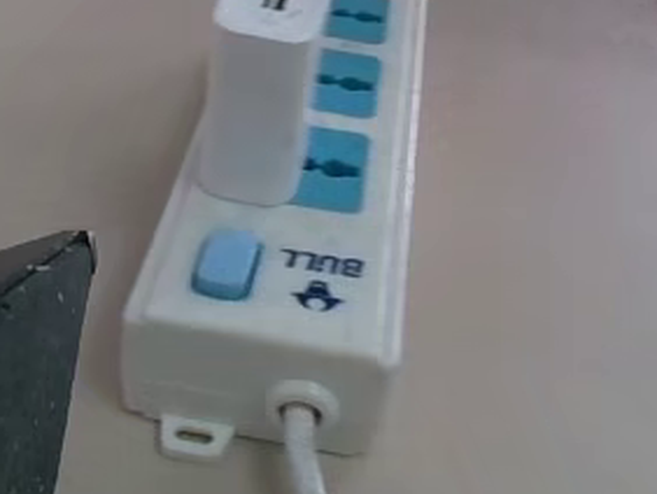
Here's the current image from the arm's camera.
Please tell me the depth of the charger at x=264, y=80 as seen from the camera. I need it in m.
approx. 0.199 m
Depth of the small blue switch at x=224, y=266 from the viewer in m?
approx. 0.202 m
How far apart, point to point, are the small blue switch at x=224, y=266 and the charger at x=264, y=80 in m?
approx. 0.042 m
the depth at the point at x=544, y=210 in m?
approx. 0.295 m
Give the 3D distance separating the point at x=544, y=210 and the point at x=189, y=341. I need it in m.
approx. 0.143 m
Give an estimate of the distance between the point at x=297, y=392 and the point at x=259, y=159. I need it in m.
approx. 0.054 m
